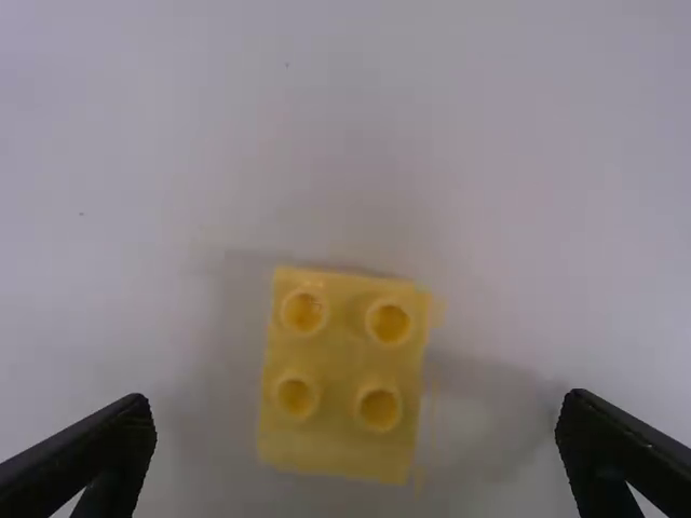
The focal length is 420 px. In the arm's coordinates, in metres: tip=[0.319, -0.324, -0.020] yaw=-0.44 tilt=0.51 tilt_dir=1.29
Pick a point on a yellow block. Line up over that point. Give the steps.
Yellow block: pixel (339, 376)
Where the gripper would land: (360, 403)
Offset right in the image ≈ -0.003 m
Offset up in the image ≈ 0.011 m
Image right, in the arm's axes = (cos(yaw), sin(yaw)) = (cos(-0.44), sin(-0.44)) = (0.905, -0.426)
Image up, in the arm's axes = (-sin(yaw), cos(yaw)) = (0.426, 0.905)
Move = offset right × image right + offset up × image up = -0.003 × (0.905, -0.426) + 0.011 × (0.426, 0.905) = (0.002, 0.011) m
Target = tip + move = (0.319, -0.324) + (0.002, 0.011) = (0.321, -0.313) m
Length of the move = √(0.002² + 0.011²) = 0.011 m
Already lined up (within 0.02 m)? 0.011 < 0.02, so yes
